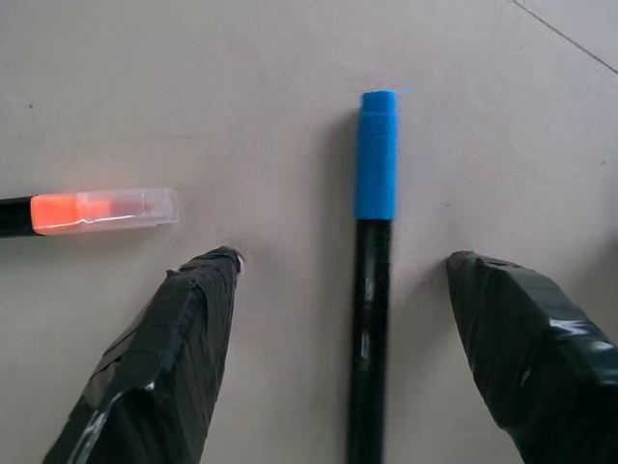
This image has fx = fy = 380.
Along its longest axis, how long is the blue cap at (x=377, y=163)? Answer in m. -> Probably 0.033 m.
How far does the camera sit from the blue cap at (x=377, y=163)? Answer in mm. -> I'd say 97 mm.
